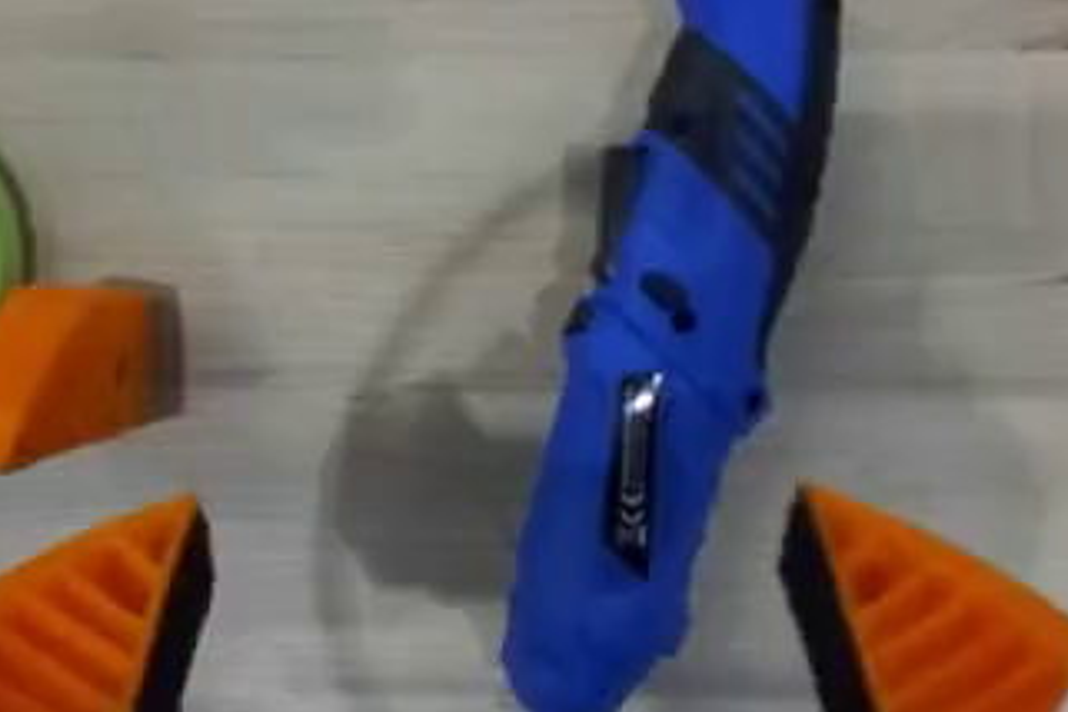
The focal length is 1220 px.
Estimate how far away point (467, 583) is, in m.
0.35
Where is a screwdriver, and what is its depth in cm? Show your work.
Position in the image: (673, 354)
Opposite edges: (564, 341), (767, 393)
Apparent size = √((767 − 564)² + (393 − 341)²) = 210 px
True size ≈ 5.4 cm
Depth = focal length × true size / apparent size = 1220 × 5.4 / 210 = 31.4 cm
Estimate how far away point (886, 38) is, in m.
0.32
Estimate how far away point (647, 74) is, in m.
0.33
